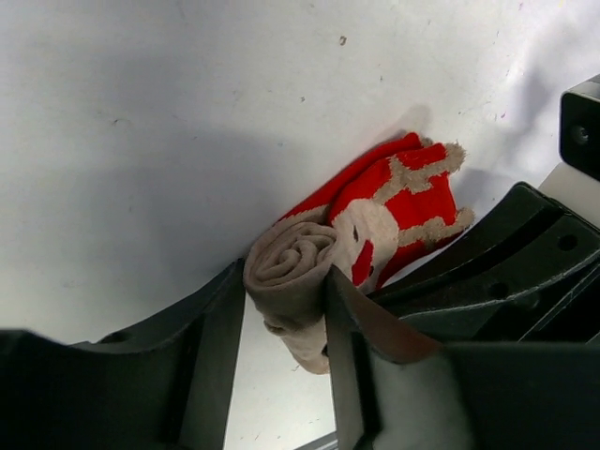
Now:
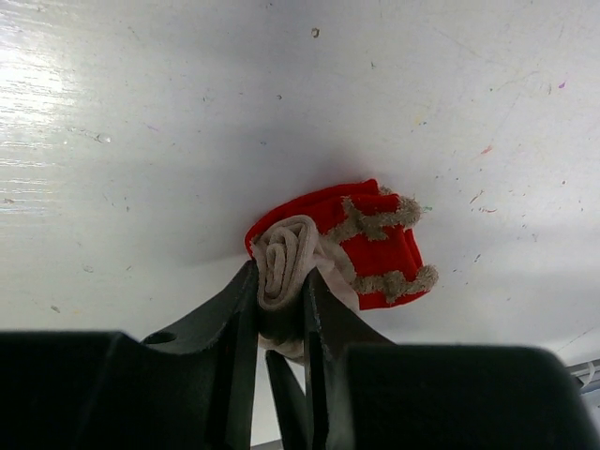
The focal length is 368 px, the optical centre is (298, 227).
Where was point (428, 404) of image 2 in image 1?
on the gripper
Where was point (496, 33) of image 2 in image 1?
[469, 64]
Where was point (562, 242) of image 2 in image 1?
hidden
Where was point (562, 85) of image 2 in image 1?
[503, 115]
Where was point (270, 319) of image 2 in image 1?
moved
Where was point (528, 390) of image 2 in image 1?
on the gripper
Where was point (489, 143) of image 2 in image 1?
hidden
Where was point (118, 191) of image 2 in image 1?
[123, 188]
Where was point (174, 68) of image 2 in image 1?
[212, 55]
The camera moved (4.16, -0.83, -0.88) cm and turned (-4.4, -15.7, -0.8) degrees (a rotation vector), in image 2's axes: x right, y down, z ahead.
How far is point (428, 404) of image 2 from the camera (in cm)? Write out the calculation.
Same point in image 1: it moves with the camera, so can't triangulate
Depth ≈ 3.0 cm
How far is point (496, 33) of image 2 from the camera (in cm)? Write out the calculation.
Same point in image 1: (469, 64)
Lens distortion: small
With the camera's turn undone = (469, 64) rotated by (4.4, 15.7, 0.8) degrees = (629, -5)
Shift in x = 629 − 496 = 133 px
Pixels from centre = 629 − 298 = 331 px
Depth = (focal length × move right − pixels from centre × move ahead) ÷ shift = (368 × 4.16 − 331 × (-0.88)) ÷ 133 = (1530.88 − (-291.28)) ÷ 133 = 1822.16 ÷ 133 = 13.7 cm
